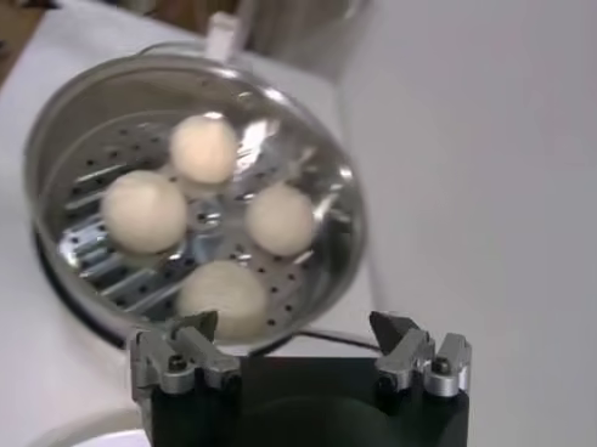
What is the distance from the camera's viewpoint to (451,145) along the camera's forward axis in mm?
564

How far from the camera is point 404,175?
65.5 centimetres

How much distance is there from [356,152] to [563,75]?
0.384 meters

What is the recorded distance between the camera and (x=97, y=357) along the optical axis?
0.422 m

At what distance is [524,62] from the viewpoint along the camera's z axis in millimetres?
476

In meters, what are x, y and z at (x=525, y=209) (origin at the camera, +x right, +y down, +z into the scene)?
(0.241, -0.015, 0.435)

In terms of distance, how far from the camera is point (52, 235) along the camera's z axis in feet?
1.030

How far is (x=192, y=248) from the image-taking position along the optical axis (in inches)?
14.68

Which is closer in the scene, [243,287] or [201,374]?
[201,374]

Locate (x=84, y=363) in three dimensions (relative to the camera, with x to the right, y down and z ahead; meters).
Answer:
(-0.231, 0.151, 0.414)

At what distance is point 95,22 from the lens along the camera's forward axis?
703mm

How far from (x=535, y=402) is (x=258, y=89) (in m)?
0.417

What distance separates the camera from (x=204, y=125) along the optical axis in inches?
15.72

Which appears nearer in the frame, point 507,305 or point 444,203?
point 507,305

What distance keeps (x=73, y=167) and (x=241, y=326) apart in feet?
0.709

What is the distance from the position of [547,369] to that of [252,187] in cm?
33.7

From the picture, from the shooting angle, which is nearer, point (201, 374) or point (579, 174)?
point (201, 374)

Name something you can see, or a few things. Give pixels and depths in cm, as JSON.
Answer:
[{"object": "steamer", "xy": [333, 184], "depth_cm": 41.6}]
